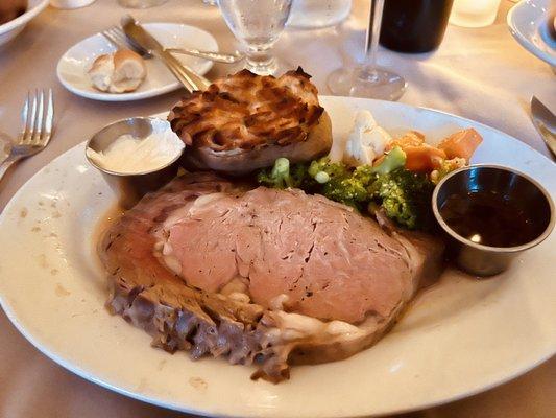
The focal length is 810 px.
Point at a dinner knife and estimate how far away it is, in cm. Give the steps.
Position in the image: (163, 54)
Opposite edges: (121, 19), (206, 89)
Apparent size = √((206 - 121)² + (89 - 19)²) = 110 px
Physical size ≈ 8.8 cm
Distance = focal length · physical size / apparent size = 810 · 8.8 / 110 = 64.8 cm
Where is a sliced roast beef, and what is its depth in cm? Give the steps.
Position in the image: (259, 274)
Opposite edges: (102, 258), (434, 274)
Apparent size = √((434 - 102)² + (274 - 258)²) = 332 px
Physical size ≈ 19.4 cm
Distance = focal length · physical size / apparent size = 810 · 19.4 / 332 = 47.3 cm
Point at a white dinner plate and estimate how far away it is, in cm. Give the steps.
Position in the image: (154, 67)
Opposite edges: (58, 77), (217, 46)
Apparent size = √((217 - 58)² + (77 - 46)²) = 162 px
Physical size ≈ 13.3 cm
Distance = focal length · physical size / apparent size = 810 · 13.3 / 162 = 66.5 cm
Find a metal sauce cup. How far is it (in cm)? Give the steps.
Position in the image: (510, 191)
Opposite edges: (454, 256), (529, 177)
Apparent size = √((529 - 454)² + (256 - 177)²) = 109 px
Physical size ≈ 6.6 cm
Distance = focal length · physical size / apparent size = 810 · 6.6 / 109 = 49.0 cm
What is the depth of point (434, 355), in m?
0.433
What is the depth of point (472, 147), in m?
0.530
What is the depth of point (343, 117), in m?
0.575
